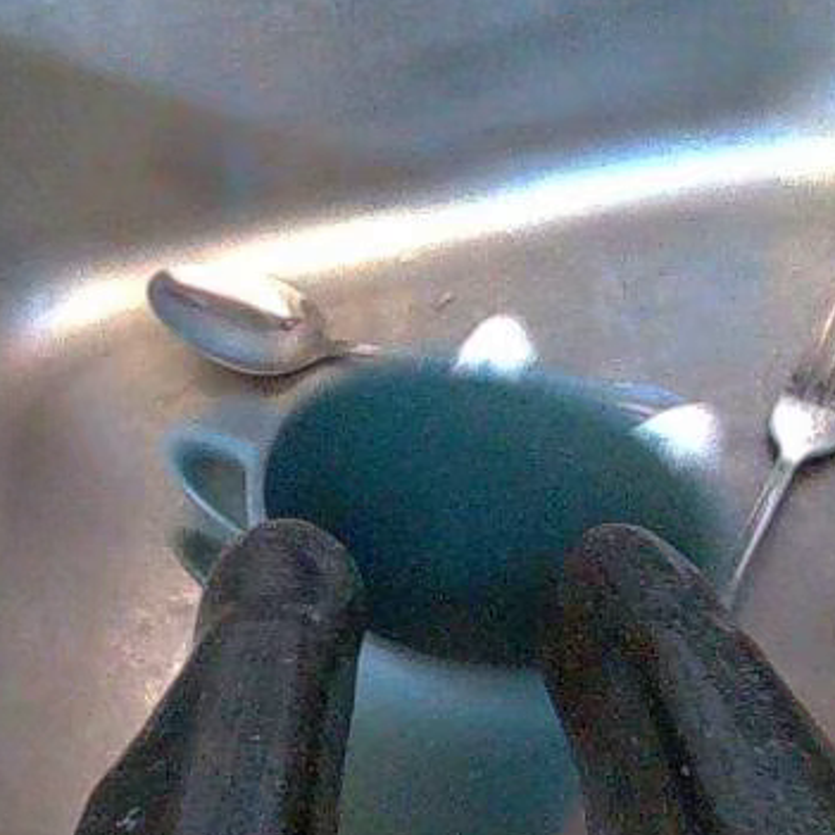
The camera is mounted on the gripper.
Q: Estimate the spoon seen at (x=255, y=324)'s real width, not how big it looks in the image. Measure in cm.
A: Approximately 3.4 cm
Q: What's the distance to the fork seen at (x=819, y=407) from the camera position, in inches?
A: Approximately 10.7 in
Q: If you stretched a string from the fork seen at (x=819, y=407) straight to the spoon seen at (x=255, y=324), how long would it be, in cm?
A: Approximately 18.3 cm
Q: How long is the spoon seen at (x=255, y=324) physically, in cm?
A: Approximately 8.3 cm
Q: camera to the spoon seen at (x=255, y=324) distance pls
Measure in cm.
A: Approximately 33.2 cm
